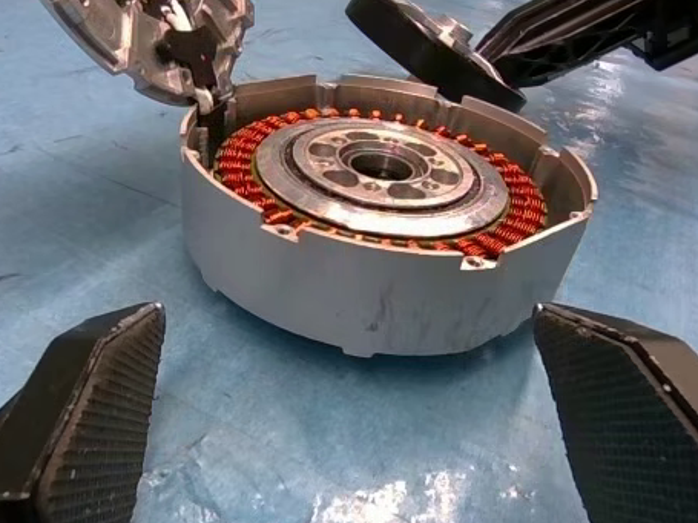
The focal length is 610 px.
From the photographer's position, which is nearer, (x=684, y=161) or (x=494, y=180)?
(x=494, y=180)

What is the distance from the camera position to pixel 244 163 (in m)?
0.142

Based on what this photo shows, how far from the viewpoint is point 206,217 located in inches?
4.73

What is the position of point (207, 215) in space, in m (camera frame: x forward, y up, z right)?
(0.119, 0.009, -0.028)

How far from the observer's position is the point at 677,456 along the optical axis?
6.8cm

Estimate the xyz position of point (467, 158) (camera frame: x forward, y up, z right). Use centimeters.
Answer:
(16.2, 2.7, 3.1)

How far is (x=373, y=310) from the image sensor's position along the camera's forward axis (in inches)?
4.44

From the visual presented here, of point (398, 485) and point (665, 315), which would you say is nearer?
point (398, 485)

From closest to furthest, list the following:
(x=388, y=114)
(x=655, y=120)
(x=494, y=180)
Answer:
(x=494, y=180) < (x=388, y=114) < (x=655, y=120)

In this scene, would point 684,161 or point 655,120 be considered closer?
point 684,161

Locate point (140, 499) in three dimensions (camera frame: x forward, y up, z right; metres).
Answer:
(0.091, -0.037, -0.033)

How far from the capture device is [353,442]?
0.111m

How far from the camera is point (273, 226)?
11.1 centimetres

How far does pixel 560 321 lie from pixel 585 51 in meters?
0.183

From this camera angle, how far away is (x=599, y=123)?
28.9cm

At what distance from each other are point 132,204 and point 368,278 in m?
0.085

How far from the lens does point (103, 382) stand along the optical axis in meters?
0.077

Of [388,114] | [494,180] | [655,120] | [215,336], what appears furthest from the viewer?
[655,120]

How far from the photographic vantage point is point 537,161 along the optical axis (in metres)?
0.163

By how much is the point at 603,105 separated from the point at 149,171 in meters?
0.240

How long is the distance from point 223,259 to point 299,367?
0.027 m

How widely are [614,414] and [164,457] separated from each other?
69mm

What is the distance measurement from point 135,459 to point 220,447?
0.056ft
